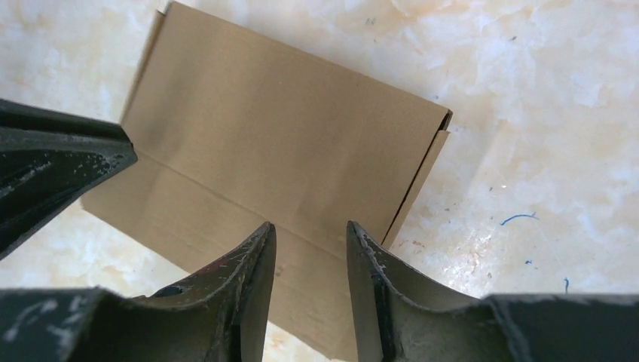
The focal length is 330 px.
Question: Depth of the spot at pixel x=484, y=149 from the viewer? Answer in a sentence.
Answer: The spot at pixel x=484, y=149 lies at roughly 0.200 meters from the camera.

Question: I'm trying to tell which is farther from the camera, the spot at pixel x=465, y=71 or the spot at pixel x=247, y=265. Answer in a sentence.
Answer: Between the spot at pixel x=465, y=71 and the spot at pixel x=247, y=265, the object deeper in the scene is the spot at pixel x=465, y=71.

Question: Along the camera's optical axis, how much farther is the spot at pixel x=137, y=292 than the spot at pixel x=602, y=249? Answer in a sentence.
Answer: Relative to the spot at pixel x=602, y=249, the spot at pixel x=137, y=292 is further back by 0.082 meters.

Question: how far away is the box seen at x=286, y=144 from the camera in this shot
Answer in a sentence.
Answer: In camera coordinates, the box seen at x=286, y=144 has a depth of 0.175 meters.

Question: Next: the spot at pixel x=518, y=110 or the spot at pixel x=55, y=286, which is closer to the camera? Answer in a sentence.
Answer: The spot at pixel x=518, y=110 and the spot at pixel x=55, y=286 differ in depth, and the closer of them is the spot at pixel x=518, y=110.

